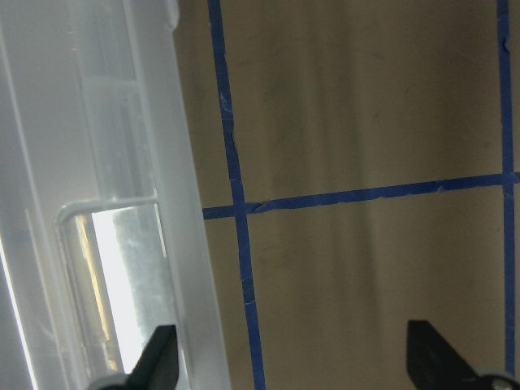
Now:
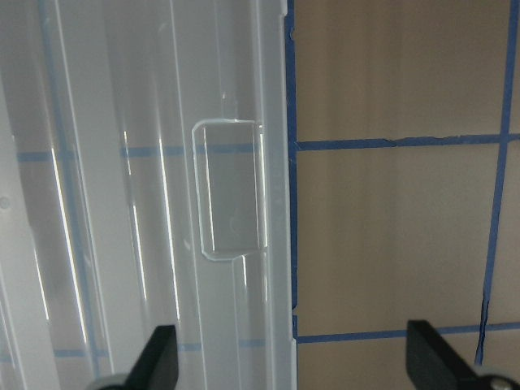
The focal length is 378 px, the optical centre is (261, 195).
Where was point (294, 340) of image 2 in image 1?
out of view
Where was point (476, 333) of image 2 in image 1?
out of view
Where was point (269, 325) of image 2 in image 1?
out of view
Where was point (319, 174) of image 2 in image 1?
out of view
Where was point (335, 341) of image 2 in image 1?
out of view
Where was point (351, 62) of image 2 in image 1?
out of view
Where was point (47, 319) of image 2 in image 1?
out of view
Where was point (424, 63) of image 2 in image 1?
out of view
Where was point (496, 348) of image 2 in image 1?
out of view
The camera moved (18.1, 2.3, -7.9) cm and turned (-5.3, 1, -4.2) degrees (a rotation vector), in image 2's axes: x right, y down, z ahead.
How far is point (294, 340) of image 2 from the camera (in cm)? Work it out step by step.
In image 1: out of view, so can't triangulate
Estimated depth ≈ 47.0 cm
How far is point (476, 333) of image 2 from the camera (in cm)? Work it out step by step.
In image 1: out of view, so can't triangulate
Estimated depth ≈ 48.1 cm
